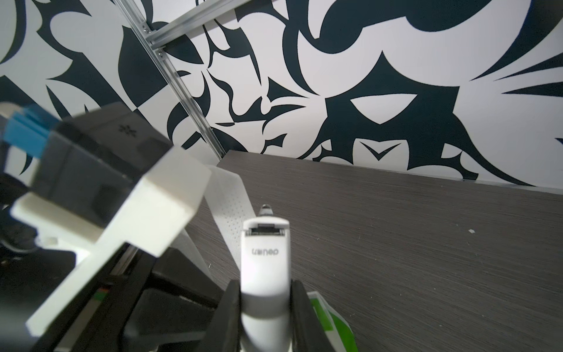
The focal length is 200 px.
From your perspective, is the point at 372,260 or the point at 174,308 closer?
the point at 174,308

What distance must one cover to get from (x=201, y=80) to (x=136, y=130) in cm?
62.5

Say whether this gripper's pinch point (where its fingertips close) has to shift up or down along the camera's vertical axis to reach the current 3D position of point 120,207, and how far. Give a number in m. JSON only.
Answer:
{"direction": "up", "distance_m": 0.042}

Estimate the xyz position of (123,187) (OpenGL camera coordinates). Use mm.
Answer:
(-44, -3, -59)

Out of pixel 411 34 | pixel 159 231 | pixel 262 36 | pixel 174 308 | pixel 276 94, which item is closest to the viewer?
pixel 159 231

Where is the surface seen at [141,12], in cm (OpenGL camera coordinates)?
(-34.8, 41.6, -52.9)

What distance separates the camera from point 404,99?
37.7cm

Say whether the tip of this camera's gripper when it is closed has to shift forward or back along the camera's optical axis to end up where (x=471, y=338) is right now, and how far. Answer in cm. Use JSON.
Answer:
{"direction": "forward", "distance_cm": 17.1}

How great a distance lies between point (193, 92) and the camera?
670mm

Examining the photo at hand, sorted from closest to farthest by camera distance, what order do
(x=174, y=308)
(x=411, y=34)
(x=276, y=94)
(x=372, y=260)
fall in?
(x=174, y=308), (x=411, y=34), (x=372, y=260), (x=276, y=94)

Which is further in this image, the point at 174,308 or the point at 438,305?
the point at 438,305

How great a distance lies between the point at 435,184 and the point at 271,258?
19.14 inches

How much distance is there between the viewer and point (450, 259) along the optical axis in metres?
0.327

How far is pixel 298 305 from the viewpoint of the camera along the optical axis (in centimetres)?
7.1

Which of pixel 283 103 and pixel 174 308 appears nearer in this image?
pixel 174 308

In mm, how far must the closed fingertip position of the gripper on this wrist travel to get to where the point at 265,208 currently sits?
37

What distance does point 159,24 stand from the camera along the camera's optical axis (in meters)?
0.529

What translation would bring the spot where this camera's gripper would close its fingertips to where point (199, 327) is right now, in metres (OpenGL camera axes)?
(-0.040, -0.025, -0.011)

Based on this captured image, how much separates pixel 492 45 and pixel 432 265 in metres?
0.316

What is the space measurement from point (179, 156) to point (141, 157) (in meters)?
0.015

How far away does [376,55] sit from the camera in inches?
13.86

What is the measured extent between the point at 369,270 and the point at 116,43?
781 millimetres

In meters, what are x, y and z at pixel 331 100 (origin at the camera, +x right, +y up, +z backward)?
(0.139, 0.166, -0.452)

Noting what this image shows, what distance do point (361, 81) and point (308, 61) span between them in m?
0.114

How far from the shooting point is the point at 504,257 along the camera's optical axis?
305mm

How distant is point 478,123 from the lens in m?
0.342

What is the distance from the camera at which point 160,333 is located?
0.094 meters
